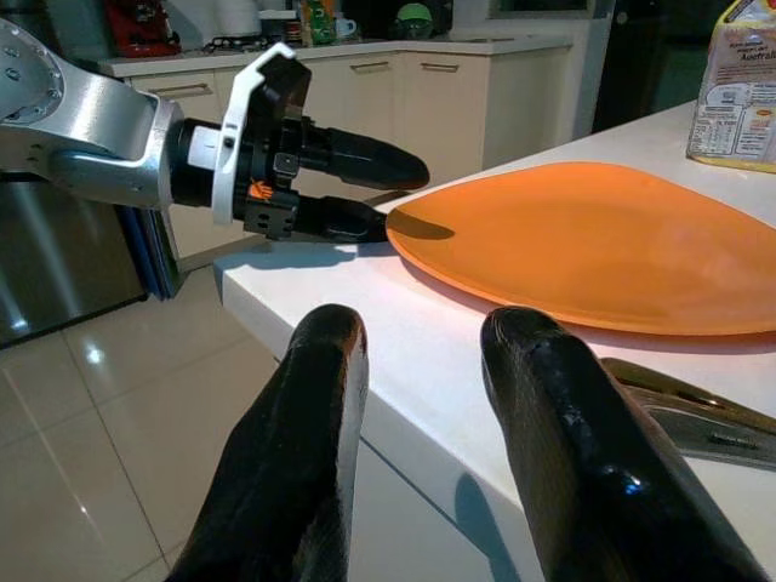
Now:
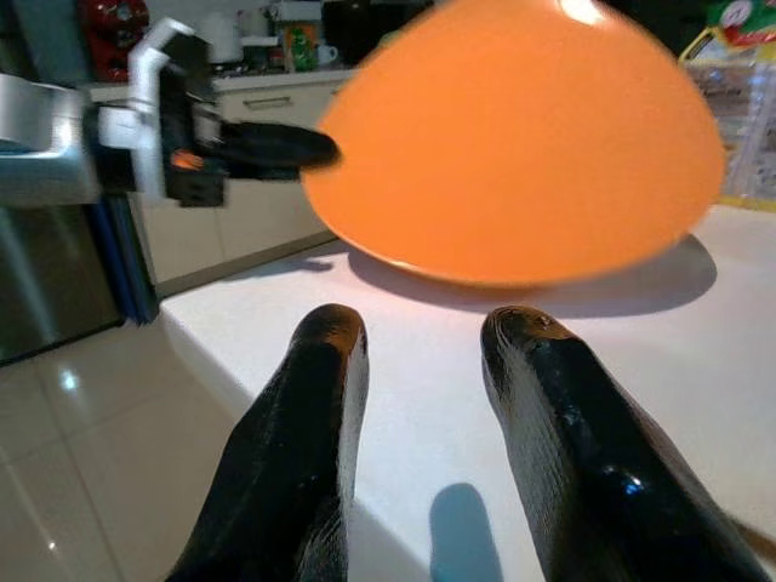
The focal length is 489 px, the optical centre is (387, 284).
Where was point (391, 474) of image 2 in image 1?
[430, 422]
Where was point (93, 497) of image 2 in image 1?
[123, 463]
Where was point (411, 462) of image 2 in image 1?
[449, 411]
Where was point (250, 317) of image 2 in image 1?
[285, 279]
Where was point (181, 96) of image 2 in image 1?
moved
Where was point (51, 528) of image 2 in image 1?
[84, 490]
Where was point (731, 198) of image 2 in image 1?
[767, 165]
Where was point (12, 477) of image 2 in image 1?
[46, 442]
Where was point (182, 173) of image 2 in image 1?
moved
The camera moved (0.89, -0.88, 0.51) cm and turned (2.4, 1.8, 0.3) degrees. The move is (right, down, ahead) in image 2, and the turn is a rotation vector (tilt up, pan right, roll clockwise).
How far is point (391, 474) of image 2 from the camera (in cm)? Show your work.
Same point in image 1: (430, 422)
Lens distortion: small
Without the rotation = (430, 422) rotated by (-2.4, -1.8, -0.3) degrees = (416, 444)
Parallax in y = 444 - 474 = -30 px
Pixels from centre = 444 - 284 = 160 px
Depth = (focal length × move down - pixels from centre × move ahead) / parallax = (489 × (-0.88) - 160 × 0.51) / (-30) = (-430.32 - 81.6) / (-30) = -511.92 / (-30) = 17.1 cm
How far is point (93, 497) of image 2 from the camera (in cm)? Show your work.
Same point in image 1: (123, 463)
Lens distortion: small
Without the rotation = (123, 463) rotated by (-2.4, -1.8, -0.3) degrees = (99, 492)
Parallax in x = 99 - 93 = 6 px, too small to triangulate
Estimated depth ≈ 102.9 cm
